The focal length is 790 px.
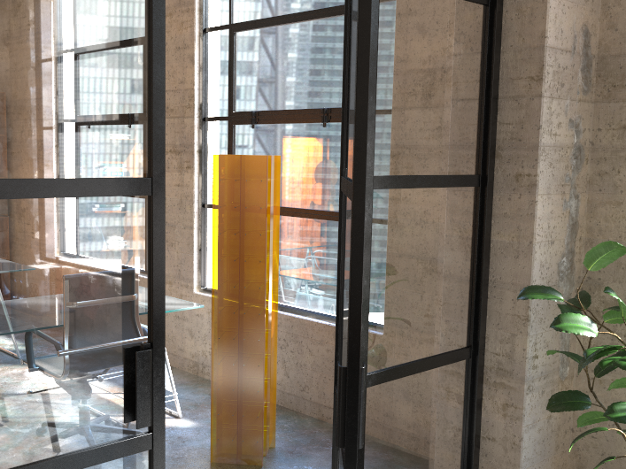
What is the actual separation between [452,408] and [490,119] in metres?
1.25

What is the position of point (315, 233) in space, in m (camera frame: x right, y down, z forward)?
(0.02, -0.01, 4.94)

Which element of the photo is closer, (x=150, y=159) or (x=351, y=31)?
(x=150, y=159)

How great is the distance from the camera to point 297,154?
5016 mm

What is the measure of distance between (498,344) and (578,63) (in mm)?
1262

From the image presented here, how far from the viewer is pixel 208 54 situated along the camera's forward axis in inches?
220

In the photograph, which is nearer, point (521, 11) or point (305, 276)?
point (521, 11)

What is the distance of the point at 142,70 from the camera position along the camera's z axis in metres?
2.18

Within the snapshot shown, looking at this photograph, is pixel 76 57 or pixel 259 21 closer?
pixel 76 57

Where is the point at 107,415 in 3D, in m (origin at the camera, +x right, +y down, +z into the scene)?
(-0.58, 0.51, 2.20)

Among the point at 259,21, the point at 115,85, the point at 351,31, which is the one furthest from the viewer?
the point at 259,21

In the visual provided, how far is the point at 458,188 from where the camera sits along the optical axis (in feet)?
10.9

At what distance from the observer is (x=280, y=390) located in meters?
5.15

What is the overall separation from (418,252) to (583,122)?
102 centimetres

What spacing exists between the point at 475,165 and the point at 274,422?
191cm

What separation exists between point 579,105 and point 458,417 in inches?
57.5

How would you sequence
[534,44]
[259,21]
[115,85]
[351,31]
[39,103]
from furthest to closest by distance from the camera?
1. [259,21]
2. [534,44]
3. [351,31]
4. [115,85]
5. [39,103]

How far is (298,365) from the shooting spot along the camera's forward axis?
5.01 metres

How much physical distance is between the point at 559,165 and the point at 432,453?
1346 mm

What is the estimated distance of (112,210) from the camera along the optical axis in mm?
2152

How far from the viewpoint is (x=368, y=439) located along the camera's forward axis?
305cm

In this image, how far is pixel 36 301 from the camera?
2.01 m

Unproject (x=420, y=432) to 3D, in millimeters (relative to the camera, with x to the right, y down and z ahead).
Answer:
(446, 827, 3284)
